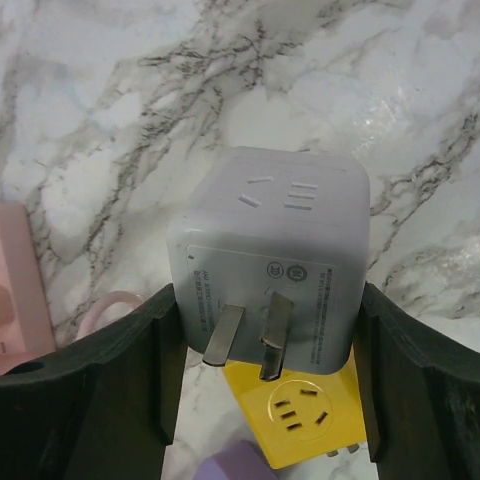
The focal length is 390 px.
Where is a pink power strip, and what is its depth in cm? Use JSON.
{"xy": [9, 332], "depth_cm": 24.8}
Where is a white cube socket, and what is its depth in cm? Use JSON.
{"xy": [269, 239], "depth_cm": 10.1}
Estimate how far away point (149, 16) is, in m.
0.23
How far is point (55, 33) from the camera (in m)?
0.24
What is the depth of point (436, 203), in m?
0.21
